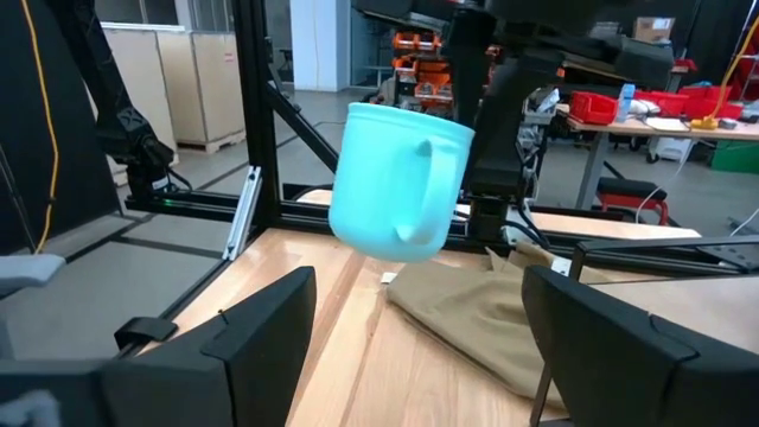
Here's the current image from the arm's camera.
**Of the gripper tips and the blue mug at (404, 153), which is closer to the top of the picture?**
The blue mug at (404, 153).

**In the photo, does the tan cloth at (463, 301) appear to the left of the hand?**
No.

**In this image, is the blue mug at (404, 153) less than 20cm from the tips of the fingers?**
Yes.

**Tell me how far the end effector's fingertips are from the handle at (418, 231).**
12.0cm.

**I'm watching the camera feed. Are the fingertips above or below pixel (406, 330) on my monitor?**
Above.

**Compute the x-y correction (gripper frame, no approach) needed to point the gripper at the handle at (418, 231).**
Right by 1.1cm, down by 3.4cm.

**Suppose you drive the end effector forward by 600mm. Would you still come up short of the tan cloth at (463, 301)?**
No.

